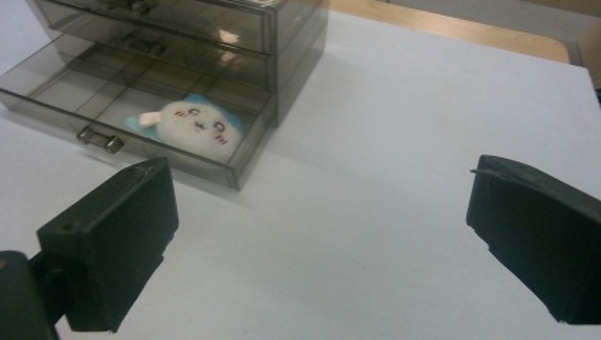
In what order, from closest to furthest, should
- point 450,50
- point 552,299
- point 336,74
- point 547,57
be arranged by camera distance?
1. point 552,299
2. point 336,74
3. point 450,50
4. point 547,57

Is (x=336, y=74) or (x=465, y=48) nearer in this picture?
(x=336, y=74)

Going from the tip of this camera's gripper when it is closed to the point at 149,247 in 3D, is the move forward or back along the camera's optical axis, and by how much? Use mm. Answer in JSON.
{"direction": "back", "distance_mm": 37}

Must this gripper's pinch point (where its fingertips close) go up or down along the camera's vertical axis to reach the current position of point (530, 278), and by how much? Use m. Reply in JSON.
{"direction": "down", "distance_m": 0.017}

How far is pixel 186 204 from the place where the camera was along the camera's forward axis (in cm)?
22.1

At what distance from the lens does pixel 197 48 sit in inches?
9.15

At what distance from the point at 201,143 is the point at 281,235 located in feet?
0.276

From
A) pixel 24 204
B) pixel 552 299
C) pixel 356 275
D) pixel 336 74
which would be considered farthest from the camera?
pixel 336 74

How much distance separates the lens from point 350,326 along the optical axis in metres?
0.178

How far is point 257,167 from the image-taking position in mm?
242

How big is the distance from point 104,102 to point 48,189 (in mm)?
91

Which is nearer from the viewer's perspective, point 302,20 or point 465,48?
point 302,20

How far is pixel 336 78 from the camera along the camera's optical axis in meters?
0.314

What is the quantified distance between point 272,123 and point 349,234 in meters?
0.115

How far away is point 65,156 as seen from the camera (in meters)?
0.243

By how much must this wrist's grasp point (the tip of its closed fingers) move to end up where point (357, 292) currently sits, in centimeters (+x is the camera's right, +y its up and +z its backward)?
(2.7, -6.7, -7.7)

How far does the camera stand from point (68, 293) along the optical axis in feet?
0.193

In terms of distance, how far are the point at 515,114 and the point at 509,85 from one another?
0.045 m

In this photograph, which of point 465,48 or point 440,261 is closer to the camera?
point 440,261

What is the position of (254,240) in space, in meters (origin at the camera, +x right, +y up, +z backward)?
(-0.030, -0.047, -0.207)

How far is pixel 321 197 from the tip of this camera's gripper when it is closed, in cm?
11.7

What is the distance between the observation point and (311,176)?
24.0 cm

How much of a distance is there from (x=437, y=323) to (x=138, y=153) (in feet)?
0.784

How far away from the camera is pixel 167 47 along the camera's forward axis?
242mm

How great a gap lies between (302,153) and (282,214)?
0.058 m

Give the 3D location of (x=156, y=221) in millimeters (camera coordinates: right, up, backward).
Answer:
(-36, -13, -78)

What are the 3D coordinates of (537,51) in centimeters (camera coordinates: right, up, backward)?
(31.2, 15.6, -39.8)
